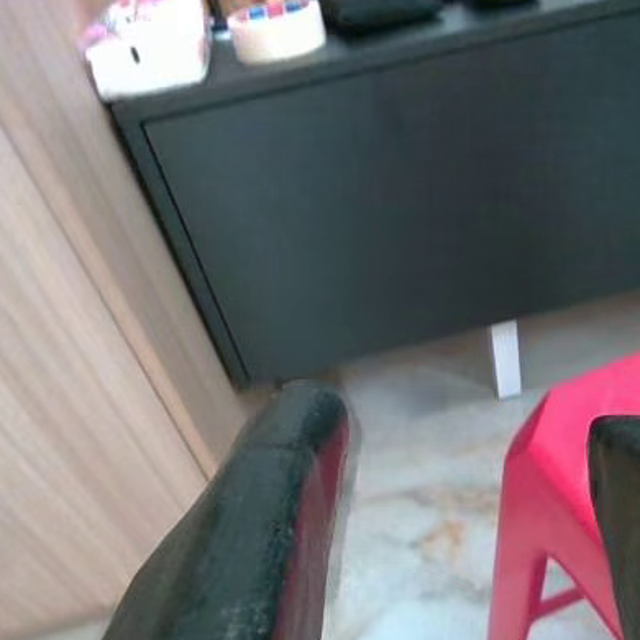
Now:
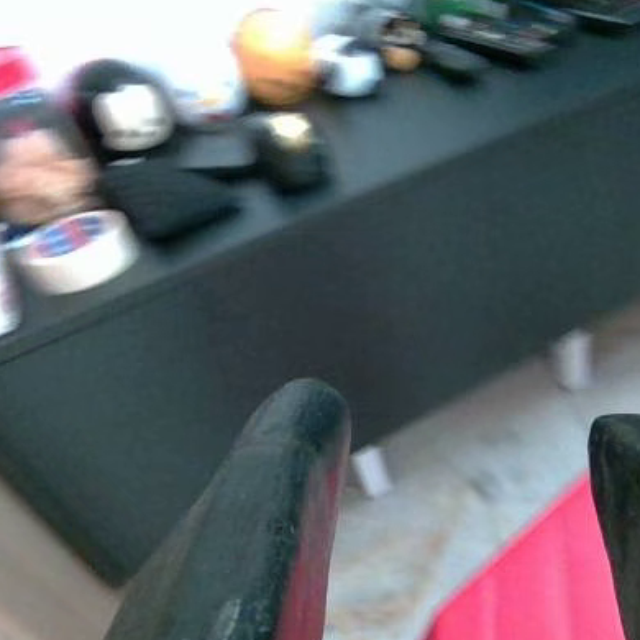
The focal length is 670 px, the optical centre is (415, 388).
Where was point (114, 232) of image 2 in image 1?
[309, 9]
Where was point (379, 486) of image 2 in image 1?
[509, 387]
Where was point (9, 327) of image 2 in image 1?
[198, 79]
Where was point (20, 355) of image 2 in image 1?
[195, 109]
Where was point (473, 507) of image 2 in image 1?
hidden
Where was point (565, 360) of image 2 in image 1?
out of view
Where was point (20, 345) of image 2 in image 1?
[201, 97]
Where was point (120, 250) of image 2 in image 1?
[311, 29]
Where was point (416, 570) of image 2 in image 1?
hidden
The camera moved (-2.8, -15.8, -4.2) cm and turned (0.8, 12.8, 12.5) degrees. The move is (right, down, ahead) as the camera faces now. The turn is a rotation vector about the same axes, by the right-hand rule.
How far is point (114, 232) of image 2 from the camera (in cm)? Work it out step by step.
Match in image 1: (309, 9)
Lens distortion: small
With the camera's turn undone = (309, 9) rotated by (-0.8, -12.8, -12.5) degrees = (63, 43)
Disparity in y = 43 - 232 = -189 px
Pixels from centre = 43 - 388 = -345 px
Depth = (focal length * move down - pixels from centre * move ahead) / disparity = (670 * (-15.8) - (-345) * (-4.2)) / (-189) = (-10586 - 1449) / (-189) = -12035 / (-189) = 63.7 cm
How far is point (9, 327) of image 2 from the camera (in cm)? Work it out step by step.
Match in image 1: (198, 79)
Lens distortion: small
With the camera's turn undone = (198, 79) rotated by (-0.8, -12.8, -12.5) degrees = (-52, 132)
Disparity in y = 132 - 327 = -195 px
Pixels from centre = 132 - 388 = -256 px
Depth = (focal length * move down - pixels from centre * move ahead) / disparity = (670 * (-15.8) - (-256) * (-4.2)) / (-195) = (-10586 - 1075.2) / (-195) = -11661.2 / (-195) = 59.8 cm
